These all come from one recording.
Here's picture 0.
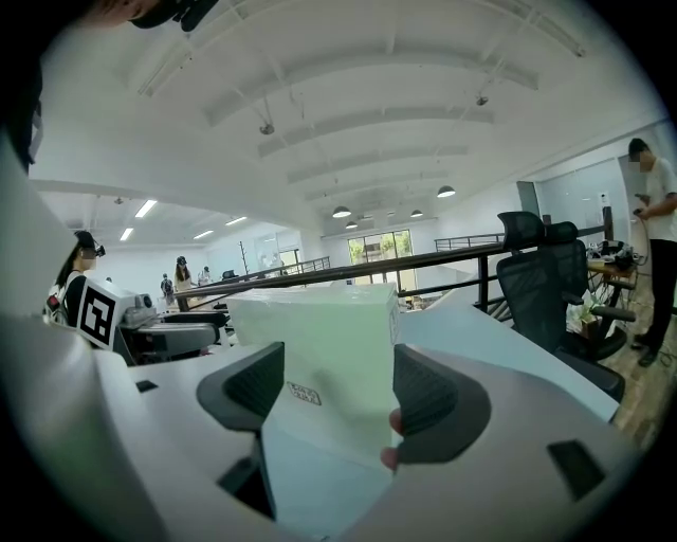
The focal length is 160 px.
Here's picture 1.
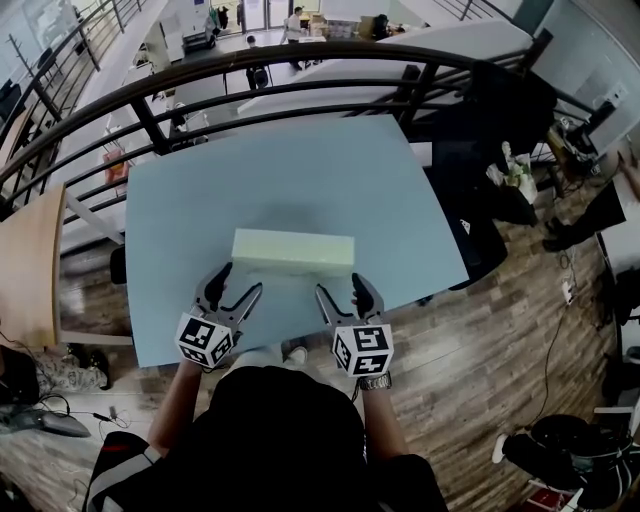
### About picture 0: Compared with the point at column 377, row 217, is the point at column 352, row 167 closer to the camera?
yes

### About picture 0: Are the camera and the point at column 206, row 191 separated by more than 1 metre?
yes

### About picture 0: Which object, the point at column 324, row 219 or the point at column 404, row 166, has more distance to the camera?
the point at column 324, row 219

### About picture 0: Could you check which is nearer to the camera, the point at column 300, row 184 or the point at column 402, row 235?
the point at column 300, row 184

